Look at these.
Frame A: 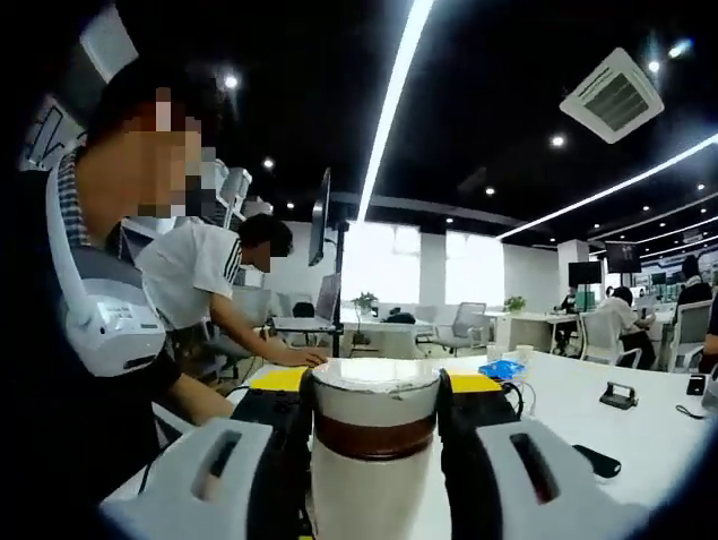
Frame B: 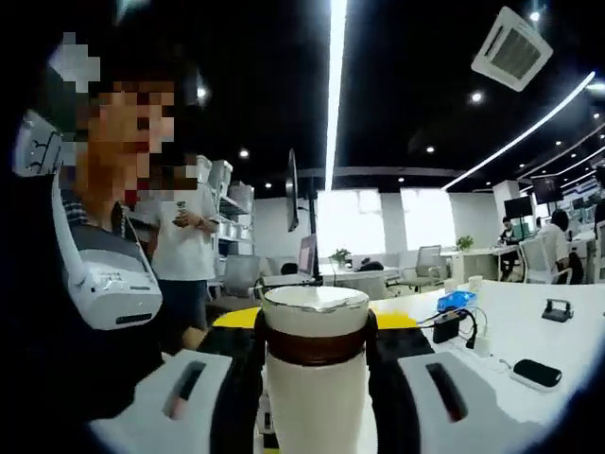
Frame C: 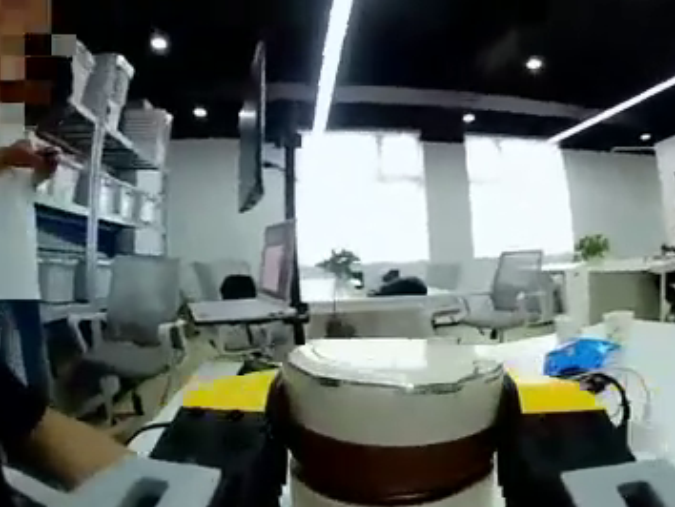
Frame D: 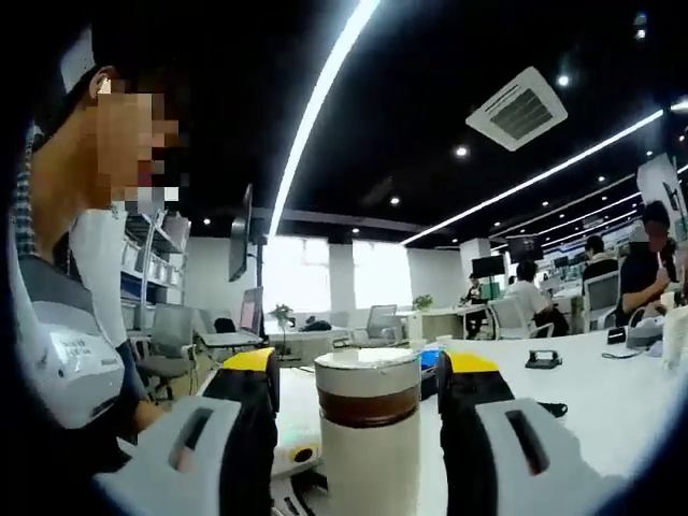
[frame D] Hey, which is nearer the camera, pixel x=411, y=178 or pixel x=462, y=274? pixel x=411, y=178
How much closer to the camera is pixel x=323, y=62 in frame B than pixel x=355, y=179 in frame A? 1.93 metres
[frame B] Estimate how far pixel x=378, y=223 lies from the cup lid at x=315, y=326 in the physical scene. 4.94 metres
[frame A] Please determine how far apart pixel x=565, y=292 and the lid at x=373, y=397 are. 6.08 metres
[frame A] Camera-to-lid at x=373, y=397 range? 0.08 metres
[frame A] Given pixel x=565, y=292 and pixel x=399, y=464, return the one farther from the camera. pixel x=565, y=292
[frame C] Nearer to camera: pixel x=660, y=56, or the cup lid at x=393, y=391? the cup lid at x=393, y=391
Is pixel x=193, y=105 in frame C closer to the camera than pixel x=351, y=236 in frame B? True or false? true
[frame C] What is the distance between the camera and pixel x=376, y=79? 3.87 metres
